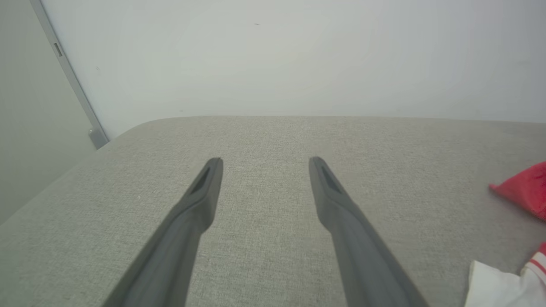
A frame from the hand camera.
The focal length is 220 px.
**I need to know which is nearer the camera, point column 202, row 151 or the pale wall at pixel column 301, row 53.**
point column 202, row 151

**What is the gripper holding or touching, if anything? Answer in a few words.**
Nothing, it's empty

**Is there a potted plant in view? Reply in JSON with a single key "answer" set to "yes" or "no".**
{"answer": "no"}

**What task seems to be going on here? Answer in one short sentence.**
The robot may be about to handle the cloth items, though the task isn't clear yet.

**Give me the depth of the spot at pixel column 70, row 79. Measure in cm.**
66

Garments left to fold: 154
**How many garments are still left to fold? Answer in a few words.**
154 garments

